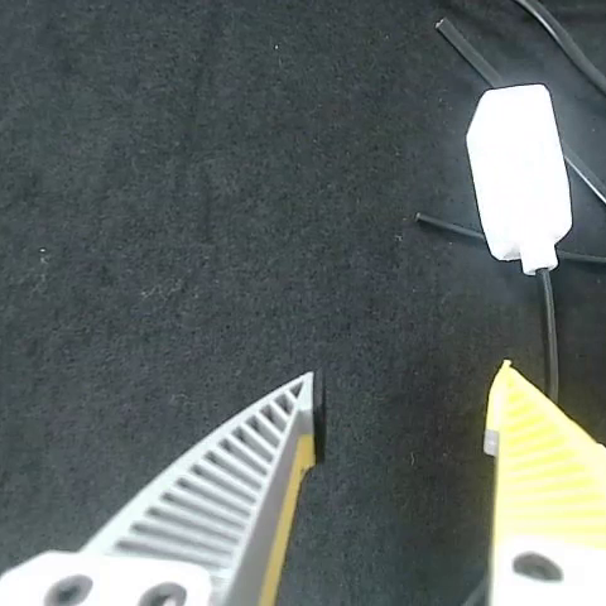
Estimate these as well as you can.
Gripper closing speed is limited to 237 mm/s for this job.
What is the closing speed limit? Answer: 237 mm/s
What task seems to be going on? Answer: The gripper seems to be reaching out to handle a white item with a cord.
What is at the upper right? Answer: A white plastic block-like piece with a black cable
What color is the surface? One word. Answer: Black
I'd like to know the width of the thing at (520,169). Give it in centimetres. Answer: Maybe 2.7 cm.
